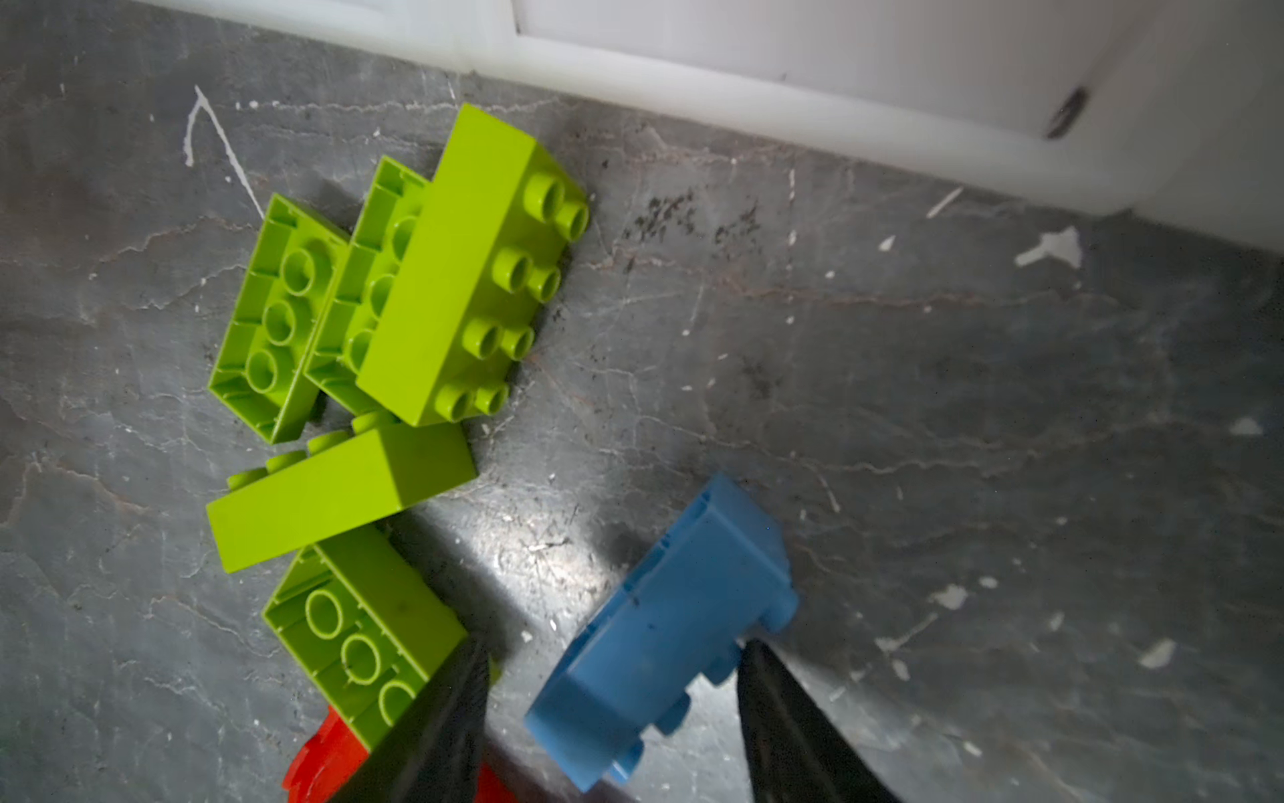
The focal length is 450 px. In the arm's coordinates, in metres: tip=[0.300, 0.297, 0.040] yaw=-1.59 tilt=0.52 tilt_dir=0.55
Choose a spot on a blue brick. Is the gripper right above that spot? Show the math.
Blue brick: pixel (661, 626)
Spot straight below the gripper: (612, 658)
Offset right in the image ≈ 0.011 m
Offset up in the image ≈ 0.009 m
Image right, in the arm's axes = (cos(yaw), sin(yaw)) = (cos(-1.59), sin(-1.59)) = (-0.019, -1.000)
Image up, in the arm's axes = (-sin(yaw), cos(yaw)) = (1.000, -0.019)
Move = offset right · image right + offset up · image up = 0.011 · (-0.019, -1.000) + 0.009 · (1.000, -0.019) = (0.009, -0.011) m
Goal = tip + move = (0.300, 0.297) + (0.009, -0.011) = (0.309, 0.286) m
Length of the move = √(0.009² + (-0.011)²) = 0.014 m
Lined up (within 0.02 m)? 0.014 < 0.02, so yes
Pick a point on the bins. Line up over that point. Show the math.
Bins: pixel (764, 98)
Spot straight below the gripper: (612, 658)
Offset right in the image ≈ 0.029 m
Offset up in the image ≈ 0.099 m
Image right, in the arm's axes = (cos(yaw), sin(yaw)) = (cos(-1.59), sin(-1.59)) = (-0.019, -1.000)
Image up, in the arm's axes = (-sin(yaw), cos(yaw)) = (1.000, -0.019)
Move = offset right · image right + offset up · image up = 0.029 · (-0.019, -1.000) + 0.099 · (1.000, -0.019) = (0.098, -0.031) m
Goal = tip + move = (0.300, 0.297) + (0.098, -0.031) = (0.398, 0.266) m
Length of the move = √(0.098² + (-0.031)²) = 0.103 m
Lined up to begin with (within 0.02 m)? 0.103 ≥ 0.02, so no
